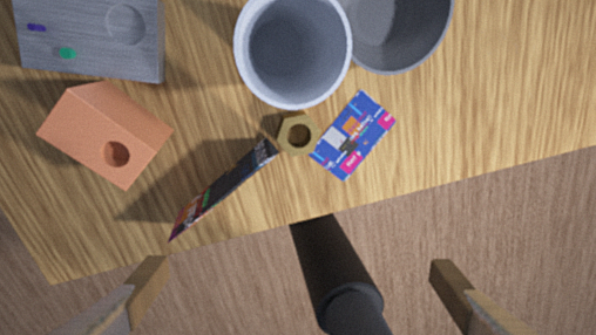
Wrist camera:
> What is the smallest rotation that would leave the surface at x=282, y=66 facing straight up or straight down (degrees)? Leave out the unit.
0
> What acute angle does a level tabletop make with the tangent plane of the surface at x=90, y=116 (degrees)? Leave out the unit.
1
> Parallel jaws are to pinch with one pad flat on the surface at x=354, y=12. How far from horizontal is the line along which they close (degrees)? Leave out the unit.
85
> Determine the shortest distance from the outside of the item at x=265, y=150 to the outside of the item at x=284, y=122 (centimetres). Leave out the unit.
0.7
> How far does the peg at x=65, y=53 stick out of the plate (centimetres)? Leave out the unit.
0.9
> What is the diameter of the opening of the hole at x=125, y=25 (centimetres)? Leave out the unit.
2.9
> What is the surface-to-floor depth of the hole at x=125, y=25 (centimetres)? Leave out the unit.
0.5
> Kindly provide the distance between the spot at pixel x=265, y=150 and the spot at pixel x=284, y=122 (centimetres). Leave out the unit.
3.5
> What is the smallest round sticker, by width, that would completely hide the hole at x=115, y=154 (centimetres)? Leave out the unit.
2.0
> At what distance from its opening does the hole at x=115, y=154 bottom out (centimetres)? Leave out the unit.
1.7
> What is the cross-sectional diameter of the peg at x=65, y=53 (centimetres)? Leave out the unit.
0.8
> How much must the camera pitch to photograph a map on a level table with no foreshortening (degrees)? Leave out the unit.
21
